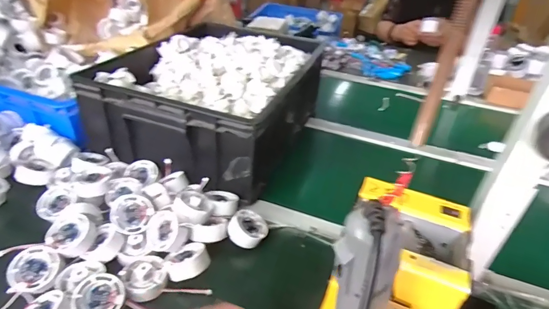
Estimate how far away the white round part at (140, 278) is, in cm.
47.2
